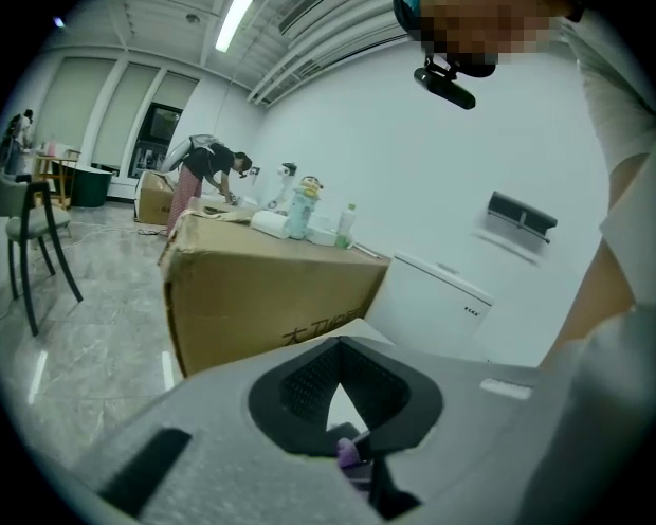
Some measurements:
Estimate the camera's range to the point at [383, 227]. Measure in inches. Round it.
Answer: Roughly 33 in from the viewpoint.
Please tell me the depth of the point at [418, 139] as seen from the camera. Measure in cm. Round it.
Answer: 68 cm, roughly.
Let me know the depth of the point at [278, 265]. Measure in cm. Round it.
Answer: 28 cm, roughly.
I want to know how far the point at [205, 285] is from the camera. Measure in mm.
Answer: It's 199 mm away.
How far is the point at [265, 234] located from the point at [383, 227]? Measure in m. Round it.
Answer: The distance is about 0.64 m.
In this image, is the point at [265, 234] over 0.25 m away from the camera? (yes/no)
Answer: yes
